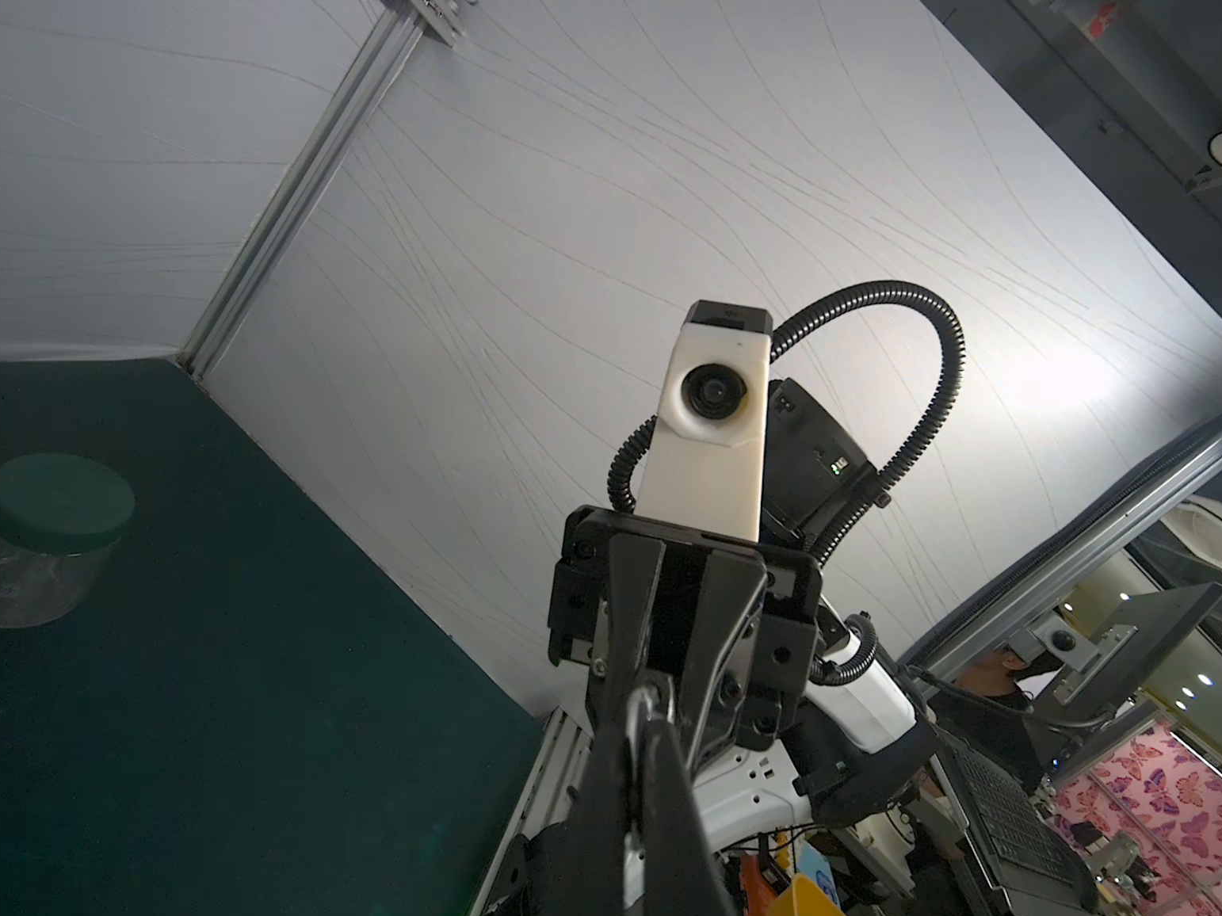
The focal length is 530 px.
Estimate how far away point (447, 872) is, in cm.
52.8
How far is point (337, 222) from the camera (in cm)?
74.4
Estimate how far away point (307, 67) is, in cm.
63.0
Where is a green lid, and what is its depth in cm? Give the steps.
Position in the image: (56, 503)
Edge pixels: (39, 552), (72, 454)
Size in pixels = sqrt((72 - 39)^2 + (552 - 454)^2) = 103 px
Physical size: about 7.9 cm
Distance = focal length * physical size / size in pixels = 530 * 7.9 / 103 = 40.7 cm
